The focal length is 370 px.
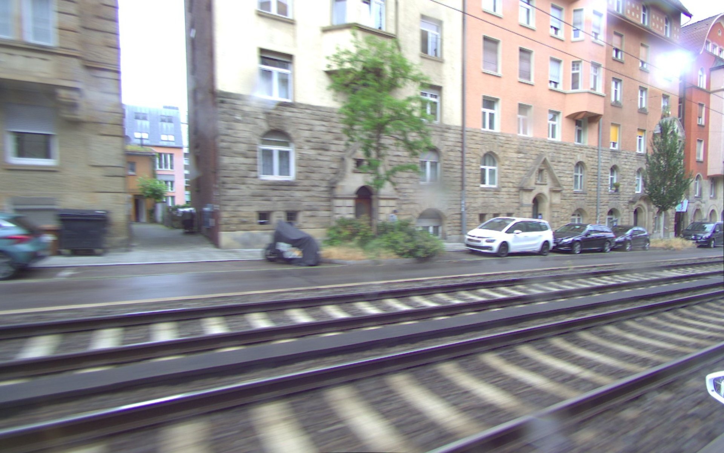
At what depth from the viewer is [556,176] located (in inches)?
981

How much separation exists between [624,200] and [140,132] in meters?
59.2

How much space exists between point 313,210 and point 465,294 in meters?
9.78

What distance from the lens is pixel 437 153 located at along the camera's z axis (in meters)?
20.4

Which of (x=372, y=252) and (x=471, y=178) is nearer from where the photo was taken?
(x=372, y=252)

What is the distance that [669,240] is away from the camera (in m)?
24.3

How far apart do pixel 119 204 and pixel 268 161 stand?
577 cm

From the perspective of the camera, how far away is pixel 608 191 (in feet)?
95.4

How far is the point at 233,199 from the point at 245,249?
2.00m

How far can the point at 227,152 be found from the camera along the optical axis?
48.0ft

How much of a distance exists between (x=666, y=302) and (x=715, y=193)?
46.1m

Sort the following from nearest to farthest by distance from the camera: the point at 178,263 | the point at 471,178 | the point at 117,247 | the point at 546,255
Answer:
the point at 178,263, the point at 117,247, the point at 546,255, the point at 471,178

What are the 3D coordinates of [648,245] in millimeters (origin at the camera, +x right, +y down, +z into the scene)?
(17495, 980, 22878)

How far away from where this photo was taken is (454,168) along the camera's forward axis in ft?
67.9

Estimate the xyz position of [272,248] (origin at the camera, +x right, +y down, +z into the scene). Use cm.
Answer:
(-302, 59, 1207)

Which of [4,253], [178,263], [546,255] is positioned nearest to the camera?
[4,253]

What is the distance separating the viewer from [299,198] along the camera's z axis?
1620cm

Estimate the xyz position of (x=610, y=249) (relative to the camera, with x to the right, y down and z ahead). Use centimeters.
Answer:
(1313, 104, 1983)

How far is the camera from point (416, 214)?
791 inches

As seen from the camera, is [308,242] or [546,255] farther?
[546,255]

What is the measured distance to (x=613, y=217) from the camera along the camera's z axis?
29949 mm

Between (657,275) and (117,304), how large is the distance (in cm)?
1303
